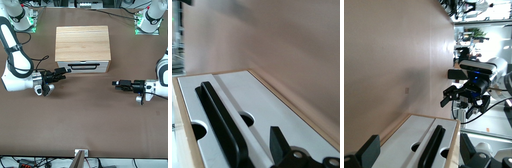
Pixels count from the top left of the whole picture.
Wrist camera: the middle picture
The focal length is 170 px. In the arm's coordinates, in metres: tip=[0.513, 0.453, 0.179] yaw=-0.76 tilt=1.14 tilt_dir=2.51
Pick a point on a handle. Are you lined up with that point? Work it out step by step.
Handle: pixel (221, 125)
Spot straight below the gripper: (339, 96)
Offset right in the picture ≈ -0.064 m
Offset up in the picture ≈ -0.037 m
Picture right, in the arm's axes = (cos(yaw), sin(yaw)) = (cos(-0.76), sin(-0.76)) = (0.725, -0.689)
Picture up, in the arm's axes = (-sin(yaw), cos(yaw)) = (0.689, 0.725)
Move = offset right * picture right + offset up * picture up = -0.064 * (0.725, -0.689) + (-0.037) * (0.689, 0.725) = (-0.072, 0.017) m
Goal = tip + move = (0.513, 0.453) + (-0.072, 0.017) = (0.441, 0.470) m
Distance to move = sqrt((-0.072)^2 + 0.017^2) = 0.074 m
Lined up (within 0.02 m)? 0.074 >= 0.02, so no
